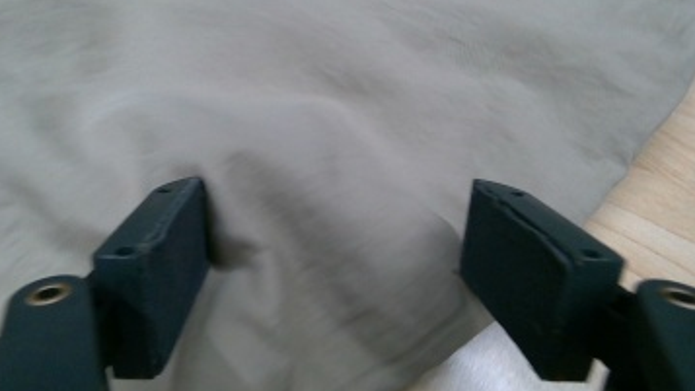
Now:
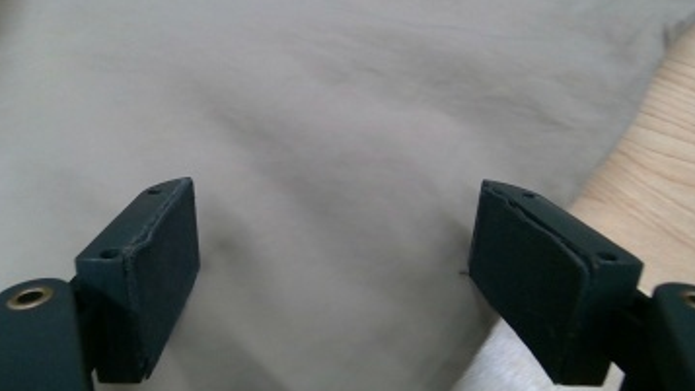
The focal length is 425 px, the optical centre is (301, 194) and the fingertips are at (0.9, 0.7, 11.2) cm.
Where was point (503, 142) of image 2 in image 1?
[572, 107]
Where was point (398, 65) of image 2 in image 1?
[477, 36]
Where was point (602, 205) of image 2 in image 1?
[650, 173]
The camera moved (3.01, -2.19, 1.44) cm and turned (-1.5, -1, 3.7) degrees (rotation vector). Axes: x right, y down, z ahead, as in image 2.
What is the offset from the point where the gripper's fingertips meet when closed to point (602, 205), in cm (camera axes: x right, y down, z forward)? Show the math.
Same point in image 1: (650, 173)
Lens distortion: small
Without the rotation = (650, 173) rotated by (1.5, 1, -3.7) degrees = (661, 138)
Disparity in y = 138 - 205 = -67 px
Pixels from centre = 138 - 194 = -56 px
Depth = (focal length * move down - pixels from centre * move ahead) / disparity = (425 * (-2.19) - (-56) * 1.44) / (-67) = (-930.75 - (-80.64)) / (-67) = -850.11 / (-67) = 12.7 cm
Right of the camera = (x - centre x) * depth / focal length = (602 - 301) * 12.7 / 425 = 9.0 cm
Down from the camera = (y - centre y) * depth / focal length = (205 - 194) * 12.7 / 425 = 0.3 cm
Offset = (right, down, depth) - fingertips = (9.0, 0.3, 12.7) - (0.9, 0.7, 11.2) = (8.1, -0.4, 1.5) cm
Is that point where the fingertips would close? no
